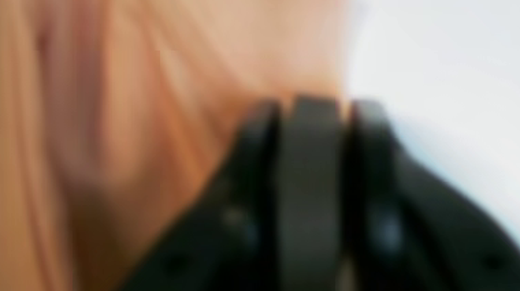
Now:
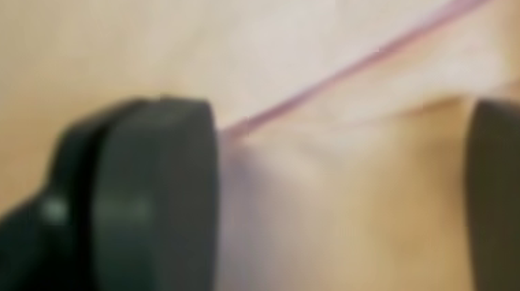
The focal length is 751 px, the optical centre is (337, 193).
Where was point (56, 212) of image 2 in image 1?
on the gripper
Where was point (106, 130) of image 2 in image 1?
on the gripper
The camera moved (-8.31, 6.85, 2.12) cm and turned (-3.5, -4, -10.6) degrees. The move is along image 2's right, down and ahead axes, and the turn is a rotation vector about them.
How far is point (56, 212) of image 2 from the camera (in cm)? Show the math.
In image 1: it moves with the camera, so can't triangulate
Estimated depth ≈ 8.5 cm
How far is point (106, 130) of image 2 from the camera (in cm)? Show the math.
In image 1: it moves with the camera, so can't triangulate
Estimated depth ≈ 9.2 cm
